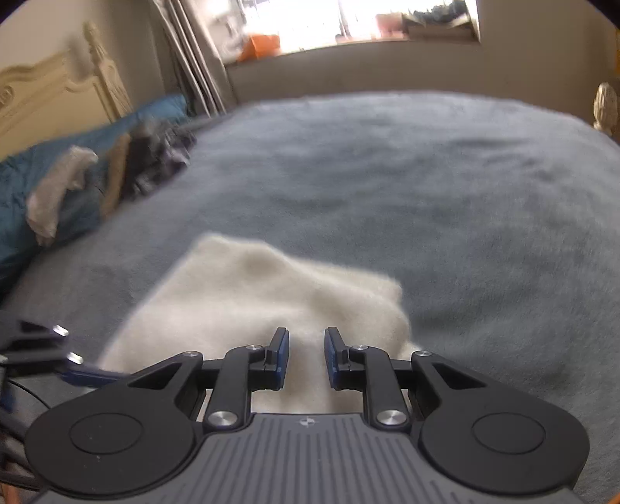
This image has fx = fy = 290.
The vector from the white garment near column 247, row 302 to the blue pillow near column 81, row 210 has a length of 61 cm.
The distance between the camera and the blue pillow near column 81, row 210 comes out to 53 cm.
By my estimate, the white garment near column 247, row 302 is 21 cm from the camera.
The depth of the spot at column 80, row 183 minus the depth of the spot at column 418, row 322 comes out to 37 cm.
Of the spot at column 449, row 202 and the spot at column 412, row 384, the one with the larger depth is the spot at column 449, row 202.
From where the picture was taken, the spot at column 233, row 237 is about 35 cm away.
The camera is separated from the spot at column 492, row 231 by 26 cm.
The spot at column 240, row 105 appears at a camera distance of 155 cm.
